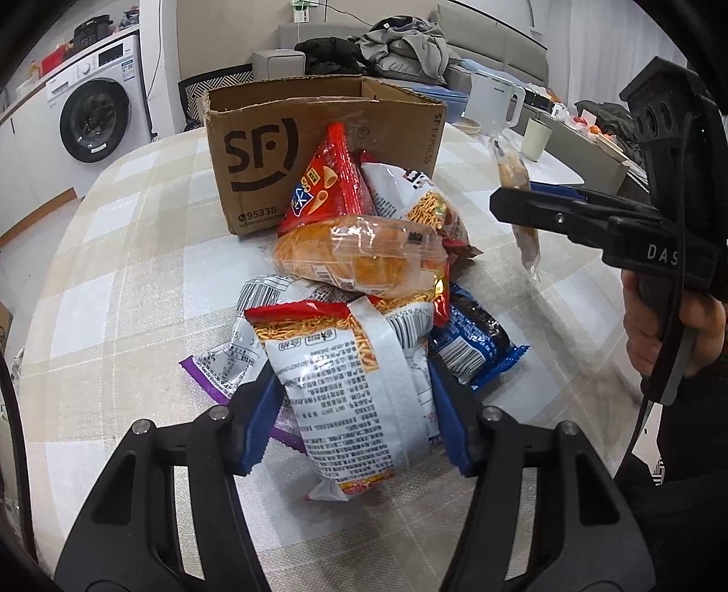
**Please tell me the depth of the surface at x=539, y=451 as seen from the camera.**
Roughly 57 mm.

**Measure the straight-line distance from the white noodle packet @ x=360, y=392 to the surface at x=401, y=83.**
Roughly 2302 mm.

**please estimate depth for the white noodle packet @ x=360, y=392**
Roughly 96 mm.

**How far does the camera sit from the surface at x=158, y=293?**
Roughly 223 mm.

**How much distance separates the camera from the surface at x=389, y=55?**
Roughly 1633 mm.

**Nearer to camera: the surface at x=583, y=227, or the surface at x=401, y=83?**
The surface at x=583, y=227.

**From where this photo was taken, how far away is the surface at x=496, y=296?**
Roughly 260 mm.

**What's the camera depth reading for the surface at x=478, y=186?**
Roughly 407 mm.

